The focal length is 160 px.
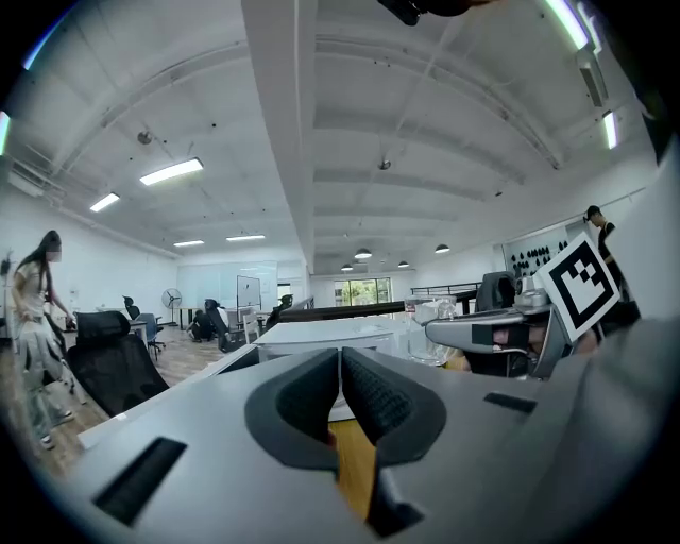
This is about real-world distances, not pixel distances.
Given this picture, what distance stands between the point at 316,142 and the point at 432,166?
9.479 feet

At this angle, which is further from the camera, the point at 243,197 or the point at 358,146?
the point at 243,197

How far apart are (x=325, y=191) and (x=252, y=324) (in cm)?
375.0

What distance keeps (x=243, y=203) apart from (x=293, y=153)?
4.18 meters

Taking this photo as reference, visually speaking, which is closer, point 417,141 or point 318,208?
point 417,141

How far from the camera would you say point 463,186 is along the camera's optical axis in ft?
13.05

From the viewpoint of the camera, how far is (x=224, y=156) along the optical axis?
8.052ft

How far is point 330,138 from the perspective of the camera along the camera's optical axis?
8.484 ft

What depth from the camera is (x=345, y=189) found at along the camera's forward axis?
421.5 cm

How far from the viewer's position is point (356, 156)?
3103mm

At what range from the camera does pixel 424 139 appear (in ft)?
7.79

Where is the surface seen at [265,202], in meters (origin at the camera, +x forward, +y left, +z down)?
(4.432, 2.278, -2.070)

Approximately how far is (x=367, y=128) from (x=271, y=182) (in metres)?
2.62

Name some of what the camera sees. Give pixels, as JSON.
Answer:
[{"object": "cup", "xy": [418, 342]}]

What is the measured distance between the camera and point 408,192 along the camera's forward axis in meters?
4.44

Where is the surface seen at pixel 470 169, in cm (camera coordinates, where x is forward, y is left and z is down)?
(319.1, -351.0, -271.8)

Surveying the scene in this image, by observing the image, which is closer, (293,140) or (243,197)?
(293,140)

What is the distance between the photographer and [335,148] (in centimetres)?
284.1
